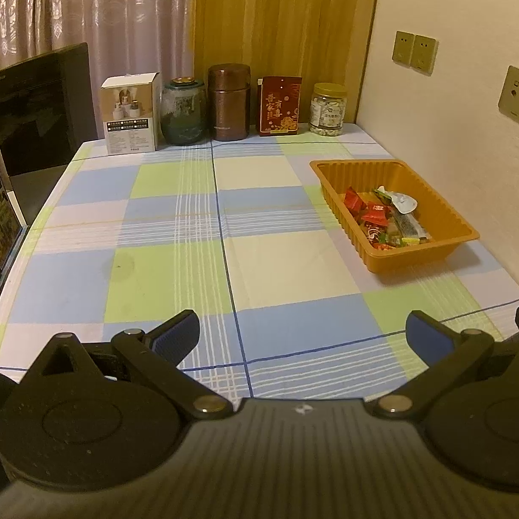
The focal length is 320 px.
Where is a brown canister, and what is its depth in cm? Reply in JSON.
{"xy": [229, 103], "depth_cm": 73.3}
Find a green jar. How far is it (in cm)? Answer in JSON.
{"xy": [183, 112], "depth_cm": 70.0}
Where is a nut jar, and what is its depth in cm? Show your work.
Location: (329, 110)
Edge pixels: (310, 107), (345, 111)
Apparent span = √((345 − 310)² + (111 − 107)²) = 35 px
True span ≈ 9.6 cm
Depth = focal length × true span / apparent span = 320 × 9.6 / 35 = 87.8 cm
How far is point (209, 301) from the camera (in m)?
0.400
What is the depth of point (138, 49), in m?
1.252
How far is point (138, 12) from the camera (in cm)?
112.3
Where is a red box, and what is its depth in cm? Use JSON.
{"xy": [280, 105], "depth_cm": 78.2}
